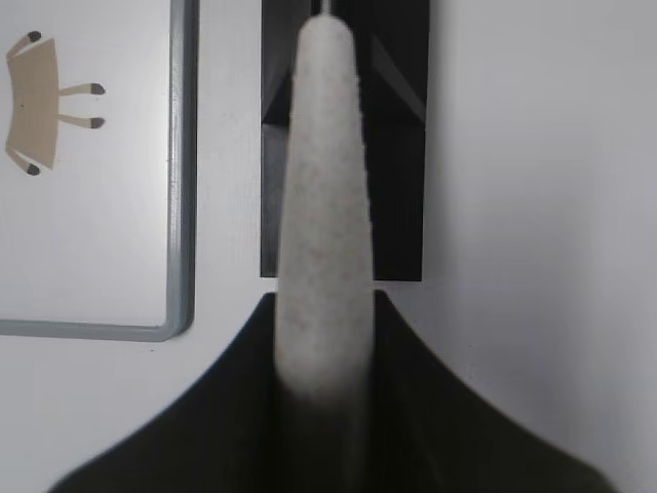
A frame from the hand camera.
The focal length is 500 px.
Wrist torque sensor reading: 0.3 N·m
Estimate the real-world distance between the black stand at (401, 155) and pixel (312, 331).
Roughly 168 millimetres

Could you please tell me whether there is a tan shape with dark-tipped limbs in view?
Yes, there is a tan shape with dark-tipped limbs on the left.

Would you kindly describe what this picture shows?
A long, pale, tapered object is between dark gripper fingers in front of a black box-like object on a white surface, with a grey-edged white panel bearing a tan figure on the left.

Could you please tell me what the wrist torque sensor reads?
The wrist torque sensor reads 0.3 N·m.

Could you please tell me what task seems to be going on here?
Handling a long, pale, tapered object

